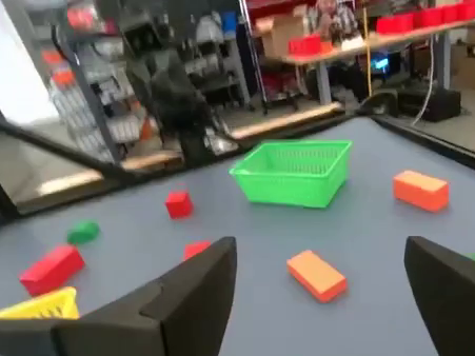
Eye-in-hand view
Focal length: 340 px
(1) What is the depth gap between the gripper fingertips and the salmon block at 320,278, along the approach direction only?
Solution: ~17.2 centimetres
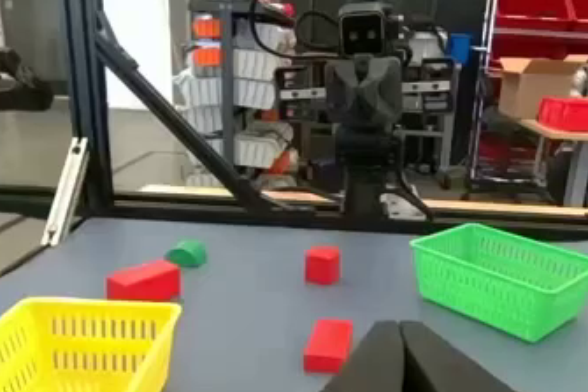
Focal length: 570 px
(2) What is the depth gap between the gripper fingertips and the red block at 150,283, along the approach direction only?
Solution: ~36.2 centimetres
